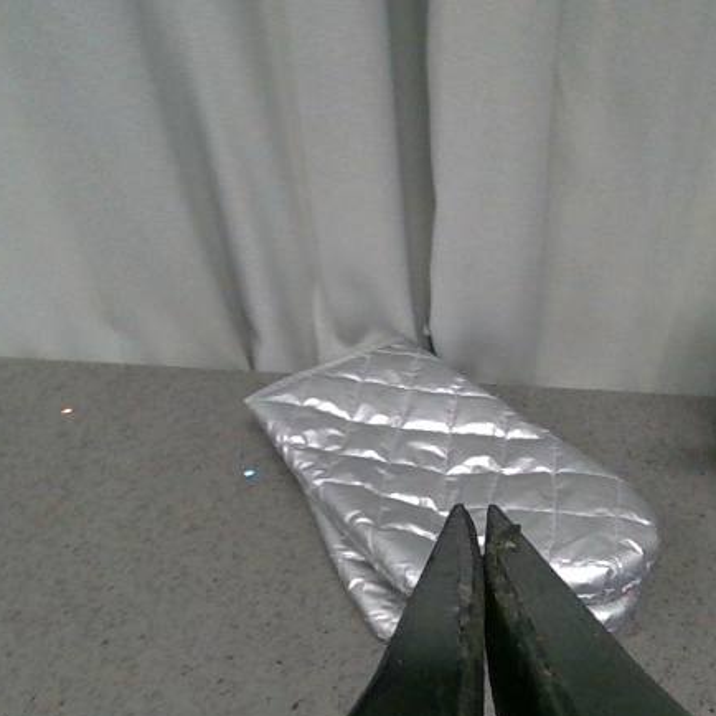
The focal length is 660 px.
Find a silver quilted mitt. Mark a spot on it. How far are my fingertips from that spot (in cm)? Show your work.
Where the fingertips would meet: at (470, 525), depth ≈ 10.2 cm
Silver quilted mitt: at (388, 436), depth ≈ 44.0 cm
Ahead = object depth - fingertip depth = 44.0 - 10.2 = 33.8 cm
Right of the fingertips ≈ -2.0 cm
Down from the fingertips ≈ 0.2 cm
Total distance = sqrt(ahead^2 + right^2 + down^2) = sqrt(33.8^2 + (-2.0)^2 + 0.2^2) = 33.9 cm
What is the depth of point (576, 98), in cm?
41.8
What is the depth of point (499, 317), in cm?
50.6
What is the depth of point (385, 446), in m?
0.431
